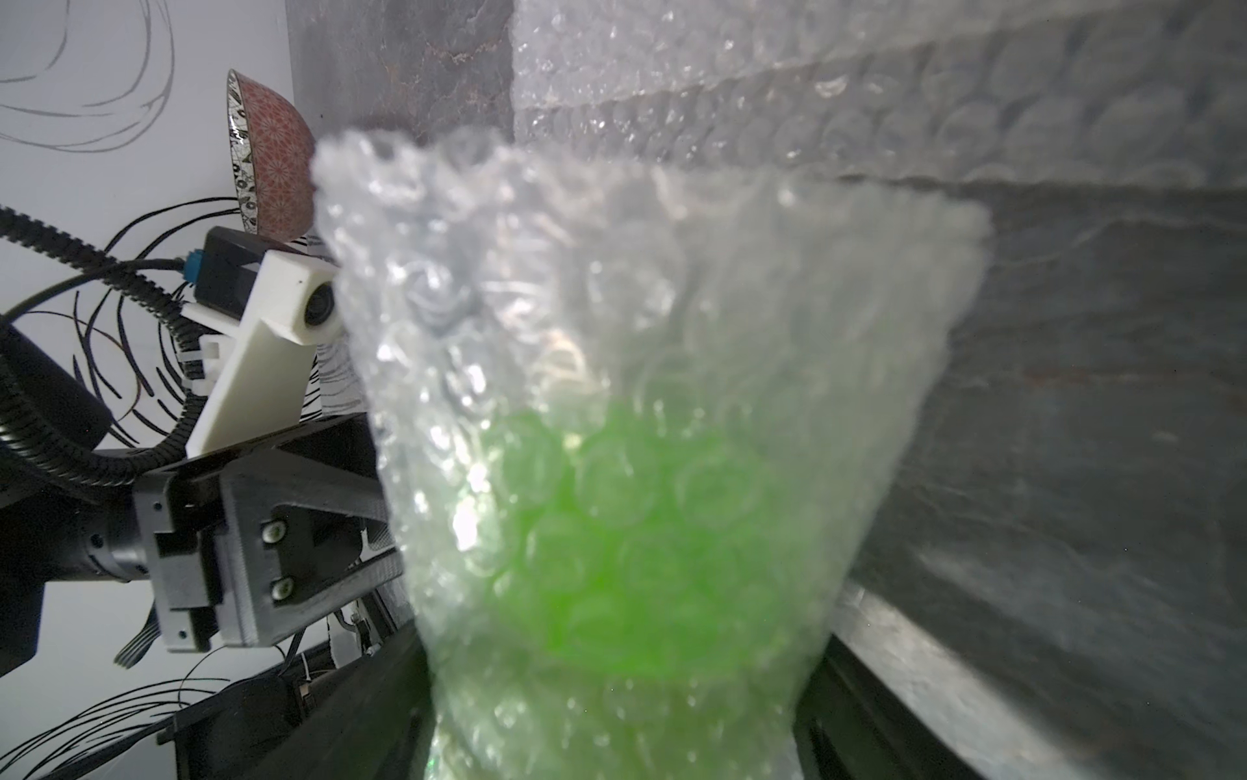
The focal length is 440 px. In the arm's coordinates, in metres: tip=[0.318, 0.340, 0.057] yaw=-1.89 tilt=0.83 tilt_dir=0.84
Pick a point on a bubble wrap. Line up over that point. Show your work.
Bubble wrap: at (950, 90)
Spot straight below the gripper: (614, 637)
Error right in the image ≈ 0.042 m
Error up in the image ≈ 0.102 m
Image right, in the arm's axes = (cos(yaw), sin(yaw)) = (cos(-1.89), sin(-1.89)) = (-0.314, -0.949)
Image up, in the arm's axes = (-sin(yaw), cos(yaw)) = (0.949, -0.314)
Move = error right * image right + error up * image up = 0.042 * (-0.314, -0.949) + 0.102 * (0.949, -0.314) = (0.084, -0.072) m
Target = tip + move = (0.318, 0.340) + (0.084, -0.072) = (0.402, 0.268) m
Distance to move = sqrt(0.084^2 + (-0.072)^2) = 0.111 m
Lined up before moving (within 0.02 m)? 0.111 >= 0.02, so no
